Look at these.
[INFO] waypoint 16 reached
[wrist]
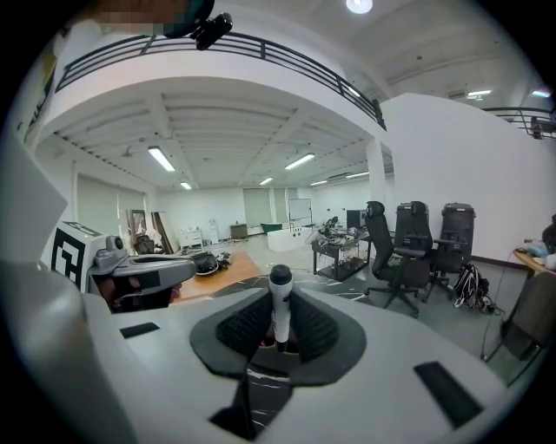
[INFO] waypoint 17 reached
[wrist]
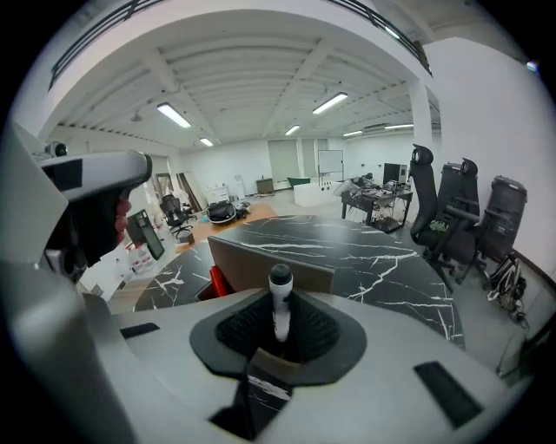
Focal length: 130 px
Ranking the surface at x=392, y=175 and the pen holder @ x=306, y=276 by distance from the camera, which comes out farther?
surface at x=392, y=175
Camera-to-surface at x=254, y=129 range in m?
4.40
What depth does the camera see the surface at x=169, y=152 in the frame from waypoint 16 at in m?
2.21
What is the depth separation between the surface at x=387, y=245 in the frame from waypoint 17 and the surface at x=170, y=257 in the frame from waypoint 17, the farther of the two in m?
2.00
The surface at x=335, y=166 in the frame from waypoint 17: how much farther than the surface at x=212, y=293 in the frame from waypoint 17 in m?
5.10
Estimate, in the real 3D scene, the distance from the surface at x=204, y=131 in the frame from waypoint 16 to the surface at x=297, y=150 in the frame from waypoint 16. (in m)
2.35
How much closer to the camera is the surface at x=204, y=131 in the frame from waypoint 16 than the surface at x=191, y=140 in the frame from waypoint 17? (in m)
1.99
